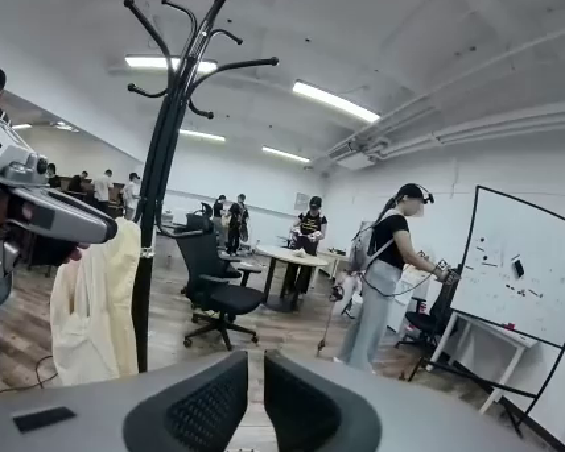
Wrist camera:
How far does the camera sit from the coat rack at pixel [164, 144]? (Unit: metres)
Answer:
0.395 m.
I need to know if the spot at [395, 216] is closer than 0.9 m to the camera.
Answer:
Nope.
